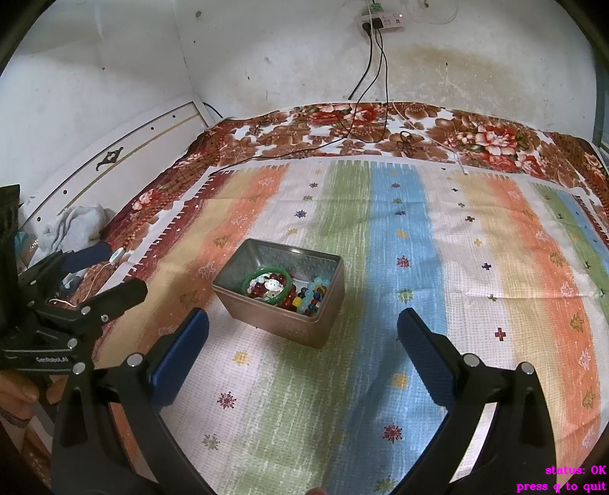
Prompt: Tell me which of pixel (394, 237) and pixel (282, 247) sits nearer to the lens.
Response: pixel (282, 247)

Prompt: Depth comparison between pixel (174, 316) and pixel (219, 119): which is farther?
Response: pixel (219, 119)

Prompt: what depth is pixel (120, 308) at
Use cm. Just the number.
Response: 10.7

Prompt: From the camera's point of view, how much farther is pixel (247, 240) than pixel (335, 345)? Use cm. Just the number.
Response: 6.7

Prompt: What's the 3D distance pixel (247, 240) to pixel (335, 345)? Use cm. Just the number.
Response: 18.5

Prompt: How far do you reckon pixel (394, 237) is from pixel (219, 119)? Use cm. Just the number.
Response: 117.1

